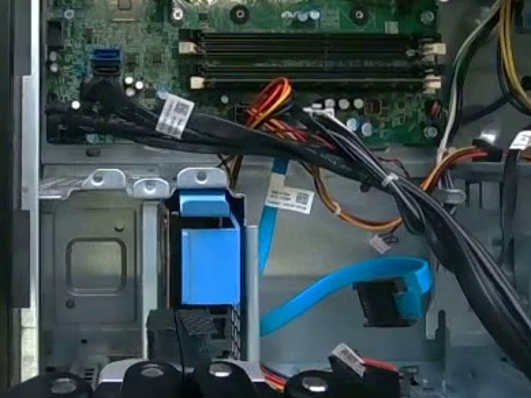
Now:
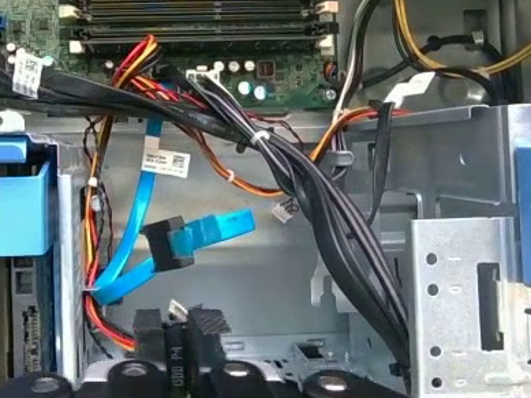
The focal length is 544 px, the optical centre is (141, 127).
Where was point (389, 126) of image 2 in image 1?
[518, 173]
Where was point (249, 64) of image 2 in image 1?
[358, 102]
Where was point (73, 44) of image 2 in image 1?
[194, 80]
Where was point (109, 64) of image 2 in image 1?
[224, 99]
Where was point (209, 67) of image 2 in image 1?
[322, 104]
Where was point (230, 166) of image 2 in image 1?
[336, 200]
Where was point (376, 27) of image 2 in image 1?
[474, 68]
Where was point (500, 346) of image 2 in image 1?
out of view
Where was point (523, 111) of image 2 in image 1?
out of view
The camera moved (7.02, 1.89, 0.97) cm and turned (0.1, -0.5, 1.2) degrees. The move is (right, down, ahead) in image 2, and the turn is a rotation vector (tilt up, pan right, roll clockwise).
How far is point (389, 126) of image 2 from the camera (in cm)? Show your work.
In image 1: (518, 173)
Lens distortion: small
Without the rotation = (518, 173) rotated by (-0.1, 0.5, -1.2) degrees = (526, 166)
Parallax in x = 526 - 389 = 137 px
Pixels from centre = 526 - 141 = 385 px
Depth = (focal length * move right - pixels from centre * move ahead) / parallax = (544 * 7.02 - 385 * 0.97) / 137 = (3818.88 - 373.45) / 137 = 3445.43 / 137 = 25.1 cm
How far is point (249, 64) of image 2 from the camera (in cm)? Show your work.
In image 1: (358, 102)
Lens distortion: small
Without the rotation = (358, 102) rotated by (-0.1, 0.5, -1.2) degrees = (363, 98)
Parallax in x = 363 - 249 = 114 px
Pixels from centre = 363 - 141 = 222 px
Depth = (focal length * move right - pixels from centre * move ahead) / parallax = (544 * 7.02 - 222 * 0.97) / 114 = (3818.88 - 215.34) / 114 = 3603.54 / 114 = 31.6 cm
